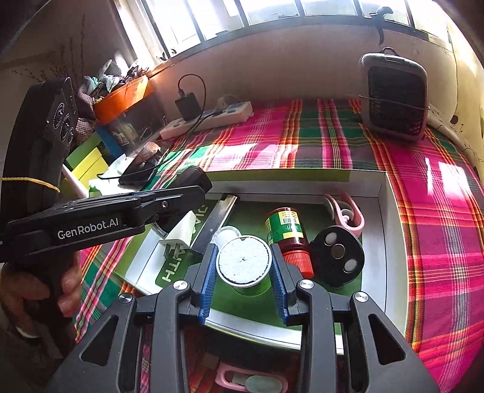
<question>the move from the metal lighter seen at (216, 224) to the open box seen at (380, 212) in camera left/right, up/down, forward/back? [cm] Count right and down and forward as positive.</question>
<answer>+16.0, -1.3, -4.4</answer>
<question>Looking at the picture, would you say the white charger is left or right of the black disc?</question>
<answer>left</answer>
<question>Using the green round container seen at (244, 261) as the anchor, say whether the open box seen at (380, 212) is right or left of it in the image.</question>
<answer>right</answer>
<question>For the black disc to reach the white charger, which depth direction relative to the camera is needed: farther or closer?</question>
<answer>farther</answer>
<question>Toward which side of the frame must the white charger be moved to get to the red-capped bottle? Say left or right.</question>
<answer>right</answer>
<question>Moving the pink clip horizontally to reach the metal lighter: right or left?</question>
<answer>left</answer>
<question>Considering only width, is the green round container seen at (244, 261) too wide to pass between fingers opened to 6 cm? (yes/no)</question>
<answer>No</answer>
